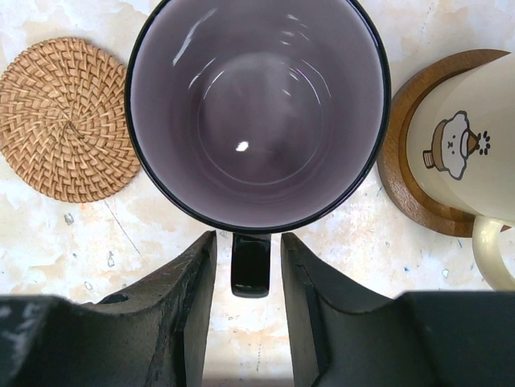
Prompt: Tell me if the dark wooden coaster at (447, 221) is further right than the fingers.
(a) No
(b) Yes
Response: (b)

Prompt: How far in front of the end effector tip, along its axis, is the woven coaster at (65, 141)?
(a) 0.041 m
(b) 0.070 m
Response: (b)

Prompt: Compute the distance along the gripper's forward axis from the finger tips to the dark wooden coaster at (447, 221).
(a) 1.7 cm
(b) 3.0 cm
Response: (b)

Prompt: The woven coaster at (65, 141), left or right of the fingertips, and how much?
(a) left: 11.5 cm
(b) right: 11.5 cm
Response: (a)

